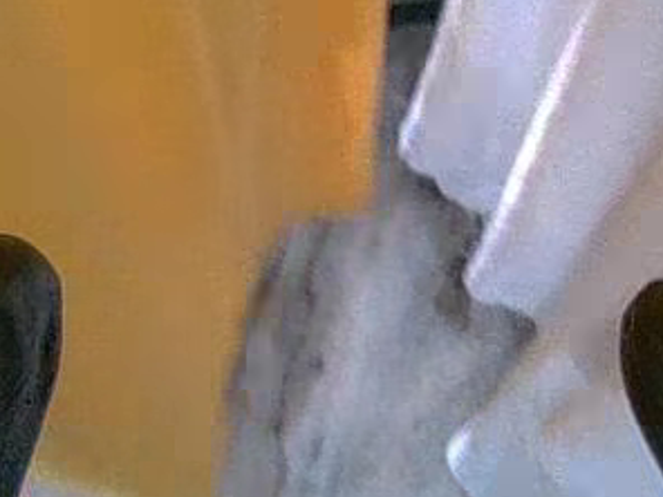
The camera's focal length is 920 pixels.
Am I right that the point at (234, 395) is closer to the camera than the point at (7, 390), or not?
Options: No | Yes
No
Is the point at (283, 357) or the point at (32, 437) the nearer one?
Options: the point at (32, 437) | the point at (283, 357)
the point at (32, 437)
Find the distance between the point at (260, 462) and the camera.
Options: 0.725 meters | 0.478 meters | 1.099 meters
0.725 meters
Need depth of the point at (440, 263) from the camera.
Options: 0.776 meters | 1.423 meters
0.776 meters
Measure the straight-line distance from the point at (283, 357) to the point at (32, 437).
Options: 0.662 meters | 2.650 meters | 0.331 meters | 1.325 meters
0.662 meters
